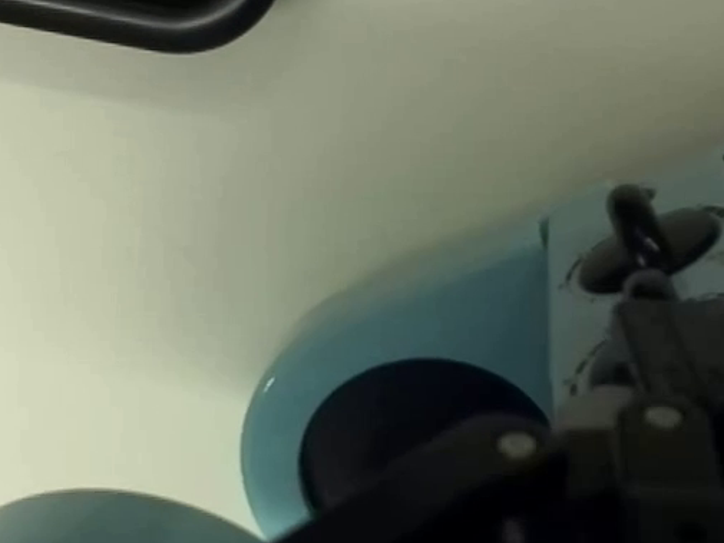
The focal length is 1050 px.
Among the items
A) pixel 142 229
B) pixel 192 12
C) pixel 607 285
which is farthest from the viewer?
pixel 142 229

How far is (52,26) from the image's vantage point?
1.068 feet

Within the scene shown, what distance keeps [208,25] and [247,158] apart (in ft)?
0.173

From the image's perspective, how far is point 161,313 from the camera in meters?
0.381

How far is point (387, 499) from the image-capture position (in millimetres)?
112

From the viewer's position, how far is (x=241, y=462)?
1.207ft

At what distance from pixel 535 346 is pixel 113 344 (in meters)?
0.155

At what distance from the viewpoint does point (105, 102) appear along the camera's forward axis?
35.3 cm

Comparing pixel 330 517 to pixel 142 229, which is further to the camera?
pixel 142 229

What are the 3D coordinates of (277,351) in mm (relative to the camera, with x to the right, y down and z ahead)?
(-29, 28, 379)

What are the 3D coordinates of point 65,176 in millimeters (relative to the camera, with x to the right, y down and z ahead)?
(-99, -32, 366)

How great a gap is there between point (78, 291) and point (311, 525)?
0.290 m

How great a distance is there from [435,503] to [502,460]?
0.43 inches

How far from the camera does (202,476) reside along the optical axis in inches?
15.96

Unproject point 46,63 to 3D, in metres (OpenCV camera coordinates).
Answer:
(-0.102, -0.068, 0.351)

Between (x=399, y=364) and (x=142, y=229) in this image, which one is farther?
(x=142, y=229)

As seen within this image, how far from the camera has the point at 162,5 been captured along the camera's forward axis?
31.9 cm

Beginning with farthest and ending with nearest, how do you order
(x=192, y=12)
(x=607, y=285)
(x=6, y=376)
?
(x=6, y=376)
(x=192, y=12)
(x=607, y=285)

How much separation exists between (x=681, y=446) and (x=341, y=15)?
0.777ft

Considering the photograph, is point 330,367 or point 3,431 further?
point 3,431

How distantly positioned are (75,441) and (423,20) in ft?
0.679

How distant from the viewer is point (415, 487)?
0.372 feet

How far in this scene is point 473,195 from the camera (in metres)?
0.345
